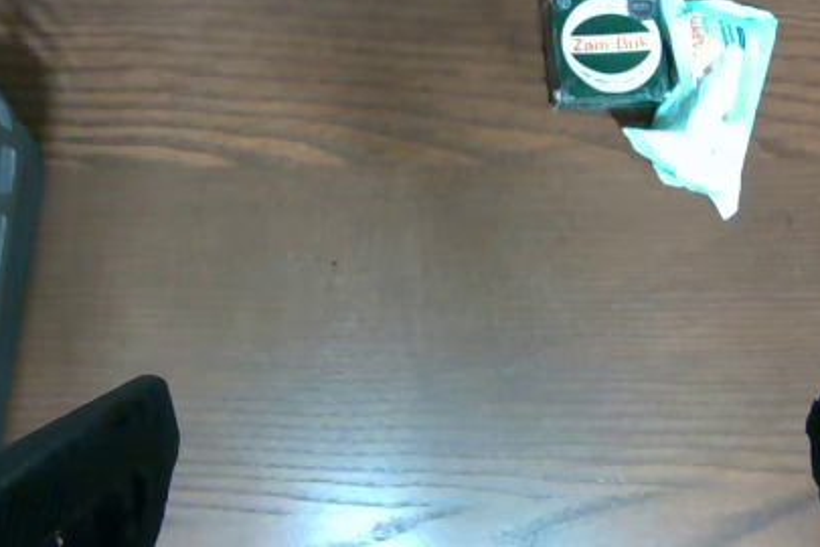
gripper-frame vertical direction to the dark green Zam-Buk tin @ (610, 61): Down.
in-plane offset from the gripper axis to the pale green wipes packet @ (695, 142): Right 110mm / down 61mm.
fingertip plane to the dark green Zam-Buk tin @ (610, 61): 283mm.
